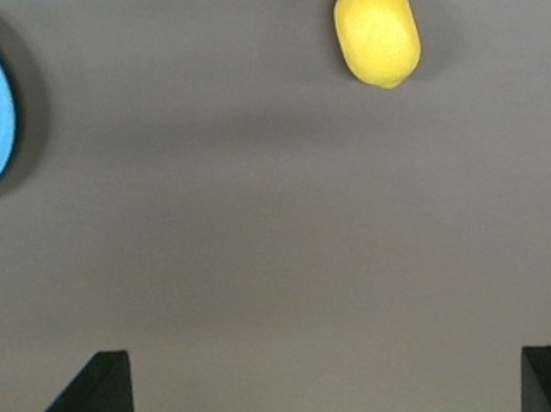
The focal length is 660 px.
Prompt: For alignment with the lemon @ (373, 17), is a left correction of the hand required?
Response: no

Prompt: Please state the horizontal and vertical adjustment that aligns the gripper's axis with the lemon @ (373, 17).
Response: right 0.6 inches, then up 3.7 inches

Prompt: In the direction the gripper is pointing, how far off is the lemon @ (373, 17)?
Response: about 12.8 inches

